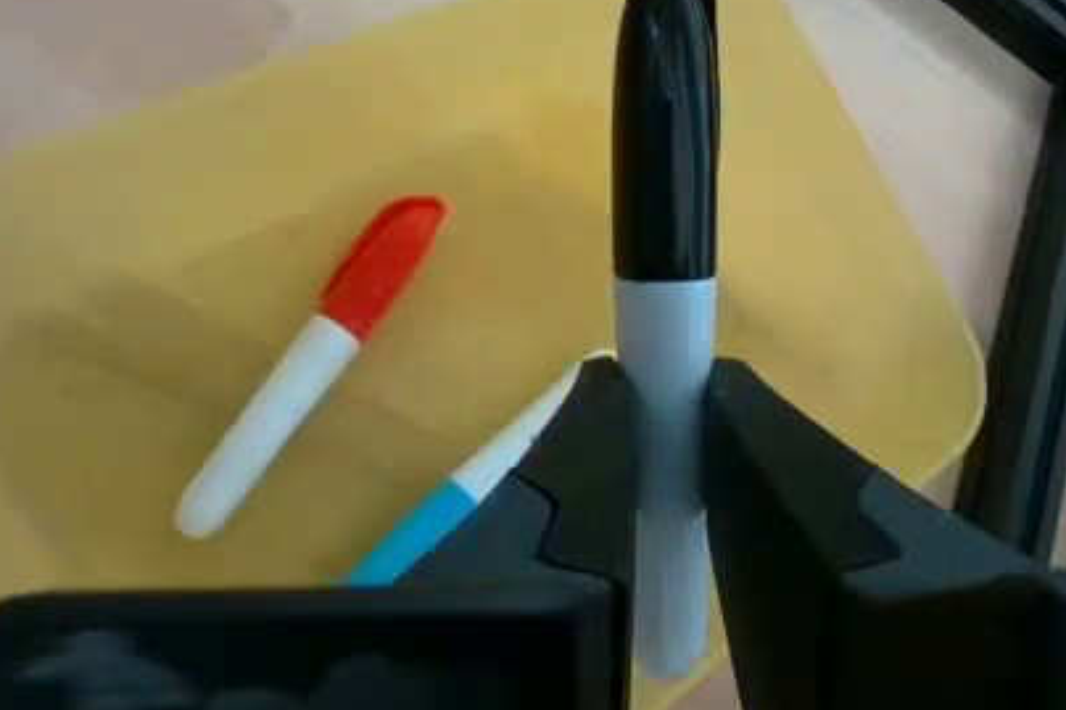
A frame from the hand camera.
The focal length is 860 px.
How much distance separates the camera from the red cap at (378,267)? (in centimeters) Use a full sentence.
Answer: From the viewpoint of this photo, the red cap at (378,267) is 19.7 centimeters away.
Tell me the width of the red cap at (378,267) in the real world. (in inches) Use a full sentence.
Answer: The physical width of the red cap at (378,267) comes out to 0.6 inches.
